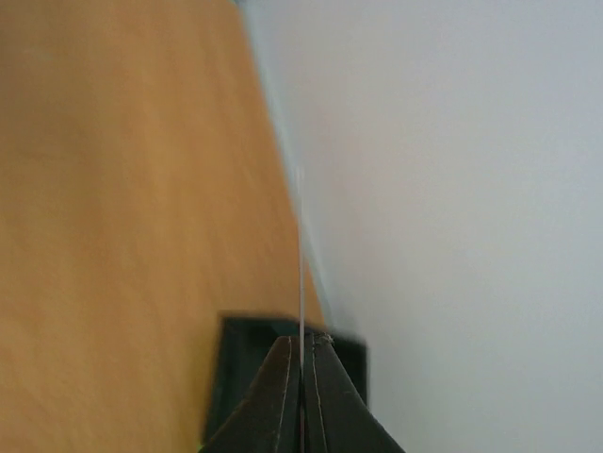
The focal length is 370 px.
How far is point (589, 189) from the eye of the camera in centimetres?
34.0

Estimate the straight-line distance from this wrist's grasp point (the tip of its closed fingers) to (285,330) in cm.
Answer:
30.6

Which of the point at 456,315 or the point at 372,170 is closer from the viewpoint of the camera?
the point at 456,315

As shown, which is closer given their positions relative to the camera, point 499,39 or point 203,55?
point 499,39

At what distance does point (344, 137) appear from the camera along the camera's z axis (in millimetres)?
518

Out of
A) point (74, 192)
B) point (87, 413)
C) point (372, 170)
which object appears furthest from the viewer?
point (372, 170)

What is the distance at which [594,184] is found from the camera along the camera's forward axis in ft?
1.106

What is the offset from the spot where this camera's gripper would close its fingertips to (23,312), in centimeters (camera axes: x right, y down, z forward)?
(-21.6, 3.6, 19.1)

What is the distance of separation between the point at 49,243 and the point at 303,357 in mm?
318

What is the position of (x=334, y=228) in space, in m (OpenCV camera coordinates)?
(0.051, 0.007, 0.540)

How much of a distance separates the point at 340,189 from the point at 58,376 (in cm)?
38.4

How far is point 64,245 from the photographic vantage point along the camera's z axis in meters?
0.322

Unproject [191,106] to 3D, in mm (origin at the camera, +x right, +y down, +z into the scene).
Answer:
(-139, -152, 479)

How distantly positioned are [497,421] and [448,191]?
0.859 feet

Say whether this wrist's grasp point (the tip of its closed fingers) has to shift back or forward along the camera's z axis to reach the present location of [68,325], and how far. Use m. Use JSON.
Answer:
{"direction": "forward", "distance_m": 0.210}

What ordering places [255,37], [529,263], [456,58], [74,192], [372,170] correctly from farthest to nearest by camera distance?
[255,37], [372,170], [456,58], [529,263], [74,192]

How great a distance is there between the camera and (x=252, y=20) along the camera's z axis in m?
0.629

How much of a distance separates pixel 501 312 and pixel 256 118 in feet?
1.362

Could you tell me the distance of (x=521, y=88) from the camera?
0.371m

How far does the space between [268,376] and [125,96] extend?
42.7 cm

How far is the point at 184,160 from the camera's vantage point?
0.443m

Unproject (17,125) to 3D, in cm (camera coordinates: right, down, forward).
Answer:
(-25.0, -8.8, 32.6)

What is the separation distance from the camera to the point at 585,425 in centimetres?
35.4

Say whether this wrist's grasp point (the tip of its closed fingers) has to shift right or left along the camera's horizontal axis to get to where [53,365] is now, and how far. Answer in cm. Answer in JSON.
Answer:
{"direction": "left", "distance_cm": 19.5}

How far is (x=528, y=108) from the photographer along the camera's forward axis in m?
0.368

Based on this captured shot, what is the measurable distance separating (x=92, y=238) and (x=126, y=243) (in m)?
0.031

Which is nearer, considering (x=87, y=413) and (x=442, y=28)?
(x=87, y=413)
